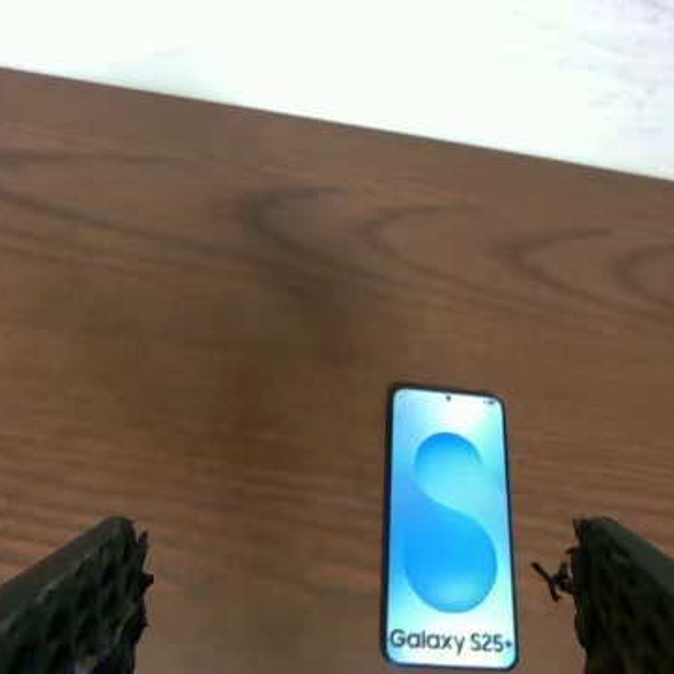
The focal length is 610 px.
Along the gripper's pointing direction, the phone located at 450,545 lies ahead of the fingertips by 18.8 cm.
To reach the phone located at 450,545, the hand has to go right.
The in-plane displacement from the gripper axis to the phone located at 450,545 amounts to 5.5 cm right and 18.6 cm down.
